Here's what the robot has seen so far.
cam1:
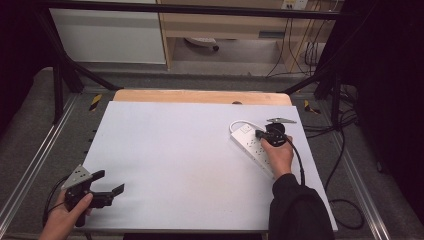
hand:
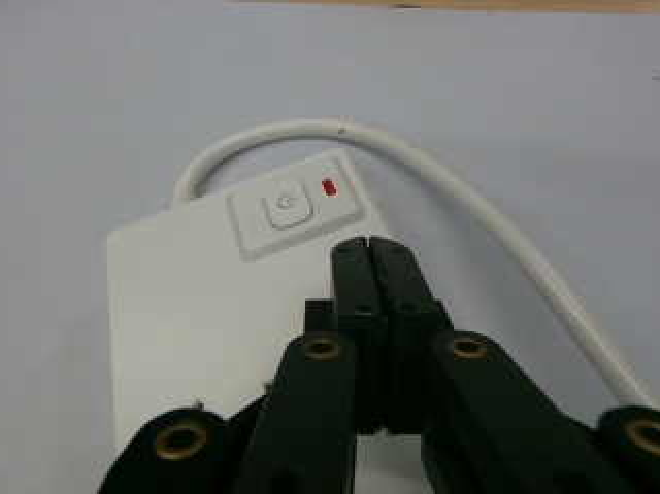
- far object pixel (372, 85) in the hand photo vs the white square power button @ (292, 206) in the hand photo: Pixel (372, 85) in the hand photo.
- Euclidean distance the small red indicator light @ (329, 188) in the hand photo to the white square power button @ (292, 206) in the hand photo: 13 millimeters.
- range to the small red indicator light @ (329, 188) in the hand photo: 138 millimeters.
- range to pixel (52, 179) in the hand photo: 204 millimeters.
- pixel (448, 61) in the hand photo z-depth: 203 millimeters.
